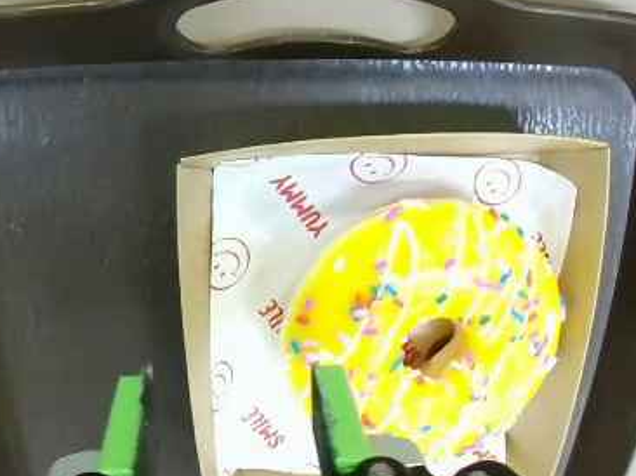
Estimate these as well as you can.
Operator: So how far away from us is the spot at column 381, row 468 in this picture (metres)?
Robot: 0.103m
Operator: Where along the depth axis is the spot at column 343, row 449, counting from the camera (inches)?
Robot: 4.4in
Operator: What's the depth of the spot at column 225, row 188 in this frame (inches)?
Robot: 7.2in
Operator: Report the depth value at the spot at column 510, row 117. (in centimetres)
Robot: 21.2cm
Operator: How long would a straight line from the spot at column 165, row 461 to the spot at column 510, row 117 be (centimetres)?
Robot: 19.0cm
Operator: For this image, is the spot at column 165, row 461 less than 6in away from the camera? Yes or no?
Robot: no
